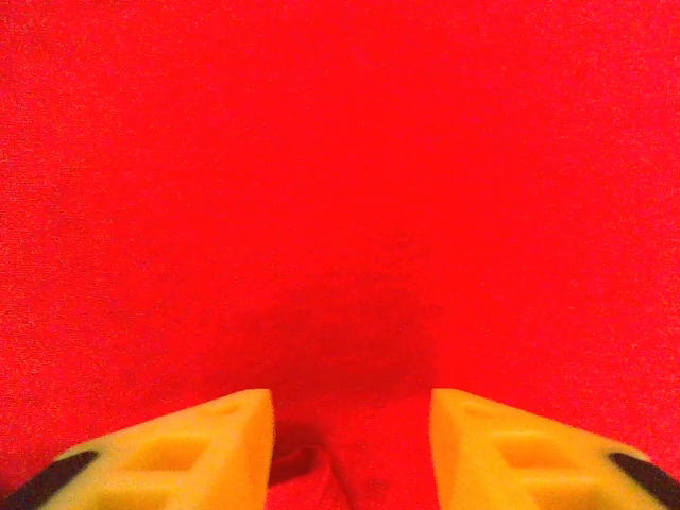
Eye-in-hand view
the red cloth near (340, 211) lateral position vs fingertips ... left 0.1 inches
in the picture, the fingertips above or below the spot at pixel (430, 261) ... below
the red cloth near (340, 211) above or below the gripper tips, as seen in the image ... above
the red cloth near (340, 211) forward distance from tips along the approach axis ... 1.1 inches
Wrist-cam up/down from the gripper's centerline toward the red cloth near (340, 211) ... up
